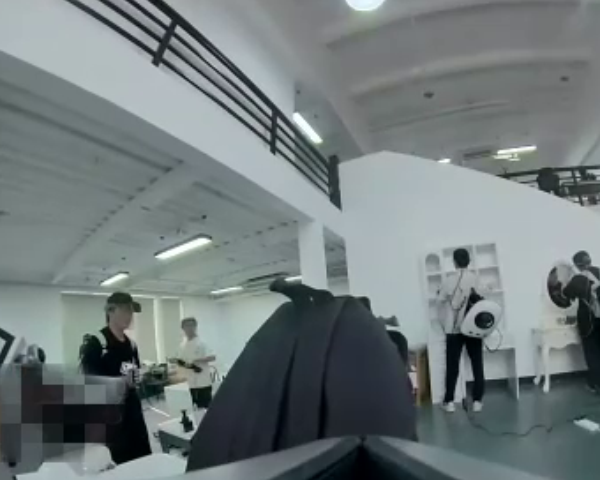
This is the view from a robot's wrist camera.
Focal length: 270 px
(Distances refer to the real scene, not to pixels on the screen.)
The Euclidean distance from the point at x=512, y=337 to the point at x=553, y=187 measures 3.80 m.
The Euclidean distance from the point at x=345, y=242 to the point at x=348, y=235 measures 0.12 m.
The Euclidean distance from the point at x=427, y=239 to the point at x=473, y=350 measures 1.56 m.
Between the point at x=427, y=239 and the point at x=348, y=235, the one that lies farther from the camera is the point at x=348, y=235.
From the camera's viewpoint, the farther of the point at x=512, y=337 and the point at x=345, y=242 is the point at x=345, y=242.
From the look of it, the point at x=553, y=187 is 3.86 m from the camera.
